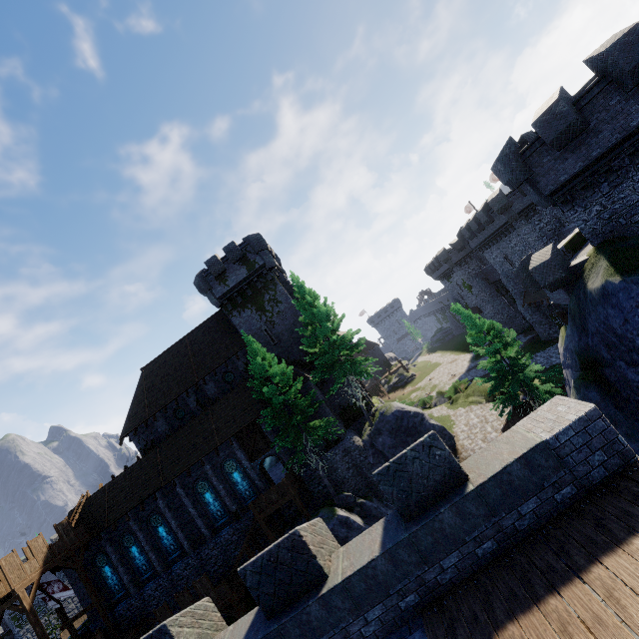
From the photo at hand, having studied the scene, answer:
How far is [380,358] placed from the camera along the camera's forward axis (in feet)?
231

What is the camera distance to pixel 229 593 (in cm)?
2208

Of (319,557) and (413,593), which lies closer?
(413,593)

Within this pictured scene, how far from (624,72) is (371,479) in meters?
26.1

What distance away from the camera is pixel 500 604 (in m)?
4.37

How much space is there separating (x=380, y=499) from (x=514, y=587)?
2228 centimetres

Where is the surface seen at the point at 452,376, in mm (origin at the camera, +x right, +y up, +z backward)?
(20586, -8866, -49344)

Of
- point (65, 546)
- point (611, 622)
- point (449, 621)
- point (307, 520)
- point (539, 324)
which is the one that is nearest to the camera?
point (611, 622)

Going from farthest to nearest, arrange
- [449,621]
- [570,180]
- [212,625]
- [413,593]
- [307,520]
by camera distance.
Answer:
[307,520]
[570,180]
[212,625]
[413,593]
[449,621]

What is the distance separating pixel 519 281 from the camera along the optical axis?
2159 cm

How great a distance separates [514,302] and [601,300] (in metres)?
38.6

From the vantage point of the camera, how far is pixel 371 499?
75.9 feet

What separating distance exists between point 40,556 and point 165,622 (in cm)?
2671

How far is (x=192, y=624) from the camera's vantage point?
20.4ft

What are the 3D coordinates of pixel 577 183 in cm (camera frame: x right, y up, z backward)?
(1235, 652, -1529)

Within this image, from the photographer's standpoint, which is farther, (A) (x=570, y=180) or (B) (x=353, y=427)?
(B) (x=353, y=427)

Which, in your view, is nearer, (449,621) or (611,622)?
(611,622)

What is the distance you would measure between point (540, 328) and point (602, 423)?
40.8m

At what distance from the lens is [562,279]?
1748cm

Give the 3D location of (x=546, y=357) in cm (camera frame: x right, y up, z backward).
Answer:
(2466, -417, -3469)

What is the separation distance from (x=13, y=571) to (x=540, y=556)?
31.6m

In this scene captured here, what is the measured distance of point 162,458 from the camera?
28.4 metres

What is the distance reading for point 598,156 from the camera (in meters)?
14.2
